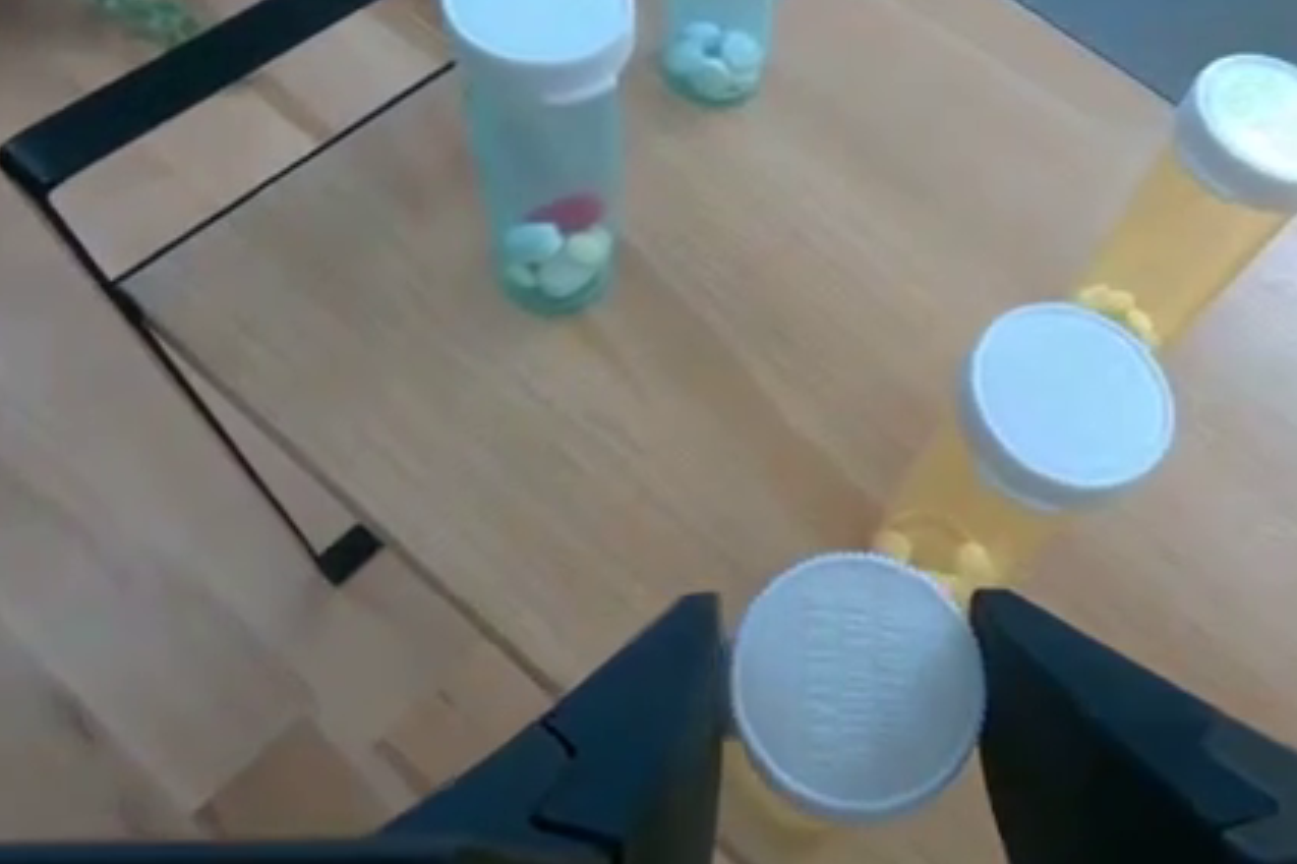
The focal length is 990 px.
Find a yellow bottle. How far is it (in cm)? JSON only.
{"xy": [1258, 157], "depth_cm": 14.5}
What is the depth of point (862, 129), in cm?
21.9
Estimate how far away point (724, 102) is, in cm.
21.6
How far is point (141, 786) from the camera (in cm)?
27.4
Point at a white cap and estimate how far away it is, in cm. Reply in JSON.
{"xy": [859, 670], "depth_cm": 9.9}
